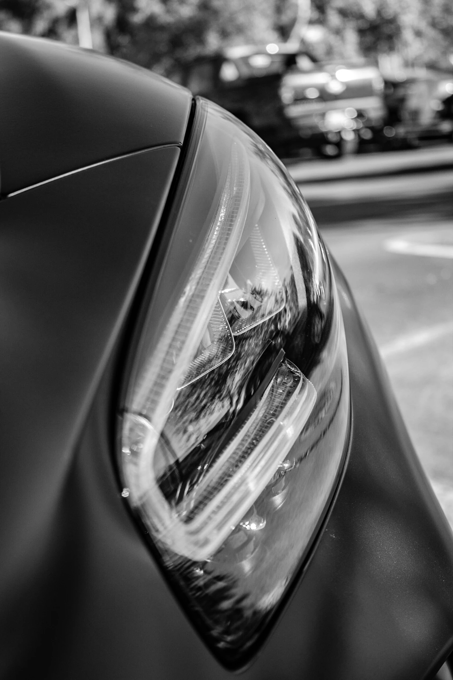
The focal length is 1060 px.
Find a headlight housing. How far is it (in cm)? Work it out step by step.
Position in the image: (237, 389)
Edges: (229, 662), (241, 124)
Span in the image = √((241 - 229)² + (662 - 124)²) = 538 px
Real span ≈ 52.0 cm
Depth = focal length × real span / span in the image = 1060 × 52.0 / 538 = 102.5 cm
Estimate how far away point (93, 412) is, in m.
1.006
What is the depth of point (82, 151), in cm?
103.8
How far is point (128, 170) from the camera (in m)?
1.034
